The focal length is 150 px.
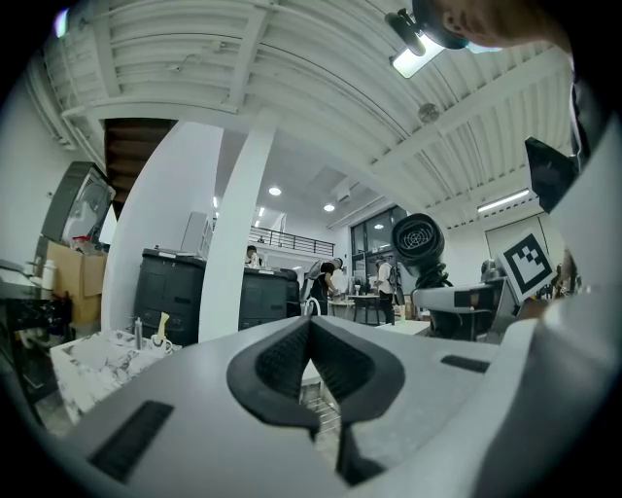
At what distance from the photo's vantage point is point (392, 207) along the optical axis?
562.6 cm

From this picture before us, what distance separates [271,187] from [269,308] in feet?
17.23

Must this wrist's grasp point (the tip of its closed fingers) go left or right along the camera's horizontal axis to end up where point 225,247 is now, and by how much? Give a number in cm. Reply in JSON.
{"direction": "left", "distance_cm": 47.8}

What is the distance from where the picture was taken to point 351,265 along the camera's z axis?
6.98m

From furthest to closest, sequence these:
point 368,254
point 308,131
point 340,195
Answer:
1. point 368,254
2. point 340,195
3. point 308,131

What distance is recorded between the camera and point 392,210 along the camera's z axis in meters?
5.65

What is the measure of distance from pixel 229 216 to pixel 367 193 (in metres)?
5.81

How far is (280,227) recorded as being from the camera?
711.0cm

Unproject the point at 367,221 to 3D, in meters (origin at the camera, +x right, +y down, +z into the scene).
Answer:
(2.813, -1.230, 6.737)

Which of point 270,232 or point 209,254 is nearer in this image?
point 209,254

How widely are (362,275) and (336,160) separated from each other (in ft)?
18.88

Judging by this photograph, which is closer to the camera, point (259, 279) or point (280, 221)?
point (259, 279)

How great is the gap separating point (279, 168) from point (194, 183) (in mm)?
3262

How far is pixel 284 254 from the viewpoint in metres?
6.75

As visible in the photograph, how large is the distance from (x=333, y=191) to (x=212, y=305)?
225.18 inches

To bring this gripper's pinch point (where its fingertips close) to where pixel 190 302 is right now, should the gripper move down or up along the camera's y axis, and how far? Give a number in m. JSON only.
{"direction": "down", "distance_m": 0.343}

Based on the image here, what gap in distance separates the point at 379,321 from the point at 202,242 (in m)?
3.98

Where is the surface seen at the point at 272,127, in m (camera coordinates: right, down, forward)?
(-0.341, -1.102, 1.119)

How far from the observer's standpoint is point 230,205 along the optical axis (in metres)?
0.82

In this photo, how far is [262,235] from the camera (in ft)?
22.35

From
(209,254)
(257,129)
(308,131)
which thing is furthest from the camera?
(308,131)

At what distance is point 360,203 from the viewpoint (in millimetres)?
6186

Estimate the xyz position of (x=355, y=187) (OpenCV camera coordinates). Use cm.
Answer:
(174.3, -227.4, 523.5)

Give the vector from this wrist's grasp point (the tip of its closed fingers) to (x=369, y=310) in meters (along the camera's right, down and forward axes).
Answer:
(1.524, 1.577, 3.290)

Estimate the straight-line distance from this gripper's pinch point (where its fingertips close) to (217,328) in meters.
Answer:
0.82

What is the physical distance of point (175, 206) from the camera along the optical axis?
4.569 ft
